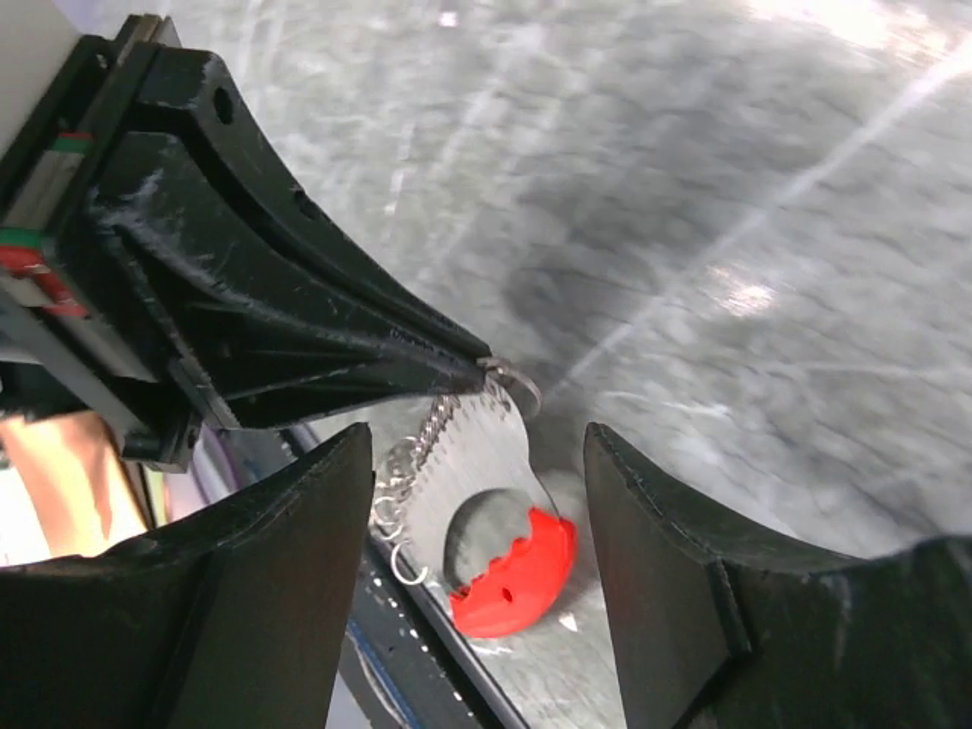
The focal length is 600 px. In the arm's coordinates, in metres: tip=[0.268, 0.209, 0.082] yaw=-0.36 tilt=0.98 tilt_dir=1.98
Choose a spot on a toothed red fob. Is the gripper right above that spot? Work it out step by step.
Toothed red fob: pixel (521, 583)
Going straight down, the gripper lands at: (641, 381)
Error right in the image ≈ -0.039 m
Error up in the image ≈ -0.087 m
Image right, in the arm's axes = (cos(yaw), sin(yaw)) = (cos(-0.36), sin(-0.36)) = (0.936, -0.352)
Image up, in the arm's axes = (-sin(yaw), cos(yaw)) = (0.352, 0.936)
Move = error right × image right + error up × image up = -0.039 × (0.936, -0.352) + (-0.087) × (0.352, 0.936) = (-0.067, -0.068) m
Goal = tip + move = (0.268, 0.209) + (-0.067, -0.068) = (0.201, 0.141) m
Length of the move = √((-0.067)² + (-0.068)²) = 0.095 m
Lined up (within 0.02 m)? 0.095 ≥ 0.02, so no
